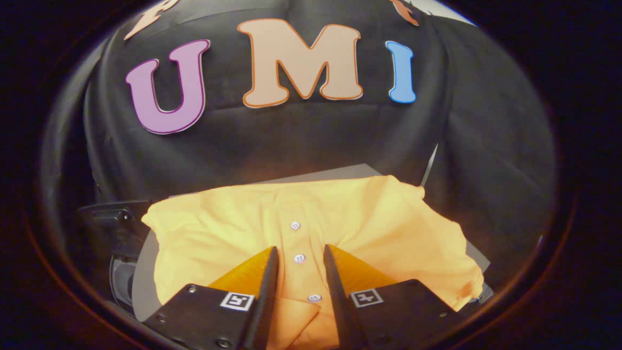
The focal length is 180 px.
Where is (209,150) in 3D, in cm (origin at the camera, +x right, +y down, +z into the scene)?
(-29.0, -8.2, 44.6)

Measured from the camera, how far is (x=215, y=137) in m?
0.426

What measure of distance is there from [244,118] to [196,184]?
303 millimetres

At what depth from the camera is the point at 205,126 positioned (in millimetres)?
399

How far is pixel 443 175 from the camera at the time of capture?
0.739 m

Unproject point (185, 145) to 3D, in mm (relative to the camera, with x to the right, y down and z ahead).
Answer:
(-363, -100, 414)

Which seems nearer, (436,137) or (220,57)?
(220,57)

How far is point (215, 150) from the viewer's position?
1.475 feet

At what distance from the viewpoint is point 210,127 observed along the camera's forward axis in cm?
40.5

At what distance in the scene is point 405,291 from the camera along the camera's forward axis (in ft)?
0.187

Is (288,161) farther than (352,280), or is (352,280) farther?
(288,161)

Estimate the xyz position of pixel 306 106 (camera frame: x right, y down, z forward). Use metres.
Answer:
(-0.011, -0.210, 0.436)

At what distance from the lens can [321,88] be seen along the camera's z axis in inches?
16.31

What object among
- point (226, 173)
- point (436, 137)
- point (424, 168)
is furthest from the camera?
point (424, 168)

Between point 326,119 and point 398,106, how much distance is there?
0.889 ft

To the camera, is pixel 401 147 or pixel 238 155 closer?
pixel 238 155

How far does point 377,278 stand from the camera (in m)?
0.081

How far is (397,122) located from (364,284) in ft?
2.008

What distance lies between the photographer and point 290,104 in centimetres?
42.2

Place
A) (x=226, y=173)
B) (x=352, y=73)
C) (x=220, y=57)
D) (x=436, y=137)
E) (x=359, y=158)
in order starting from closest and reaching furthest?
(x=220, y=57) → (x=352, y=73) → (x=226, y=173) → (x=359, y=158) → (x=436, y=137)

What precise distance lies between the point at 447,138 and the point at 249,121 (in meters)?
0.874

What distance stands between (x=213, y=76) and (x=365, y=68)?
414mm

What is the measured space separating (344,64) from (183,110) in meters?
0.456
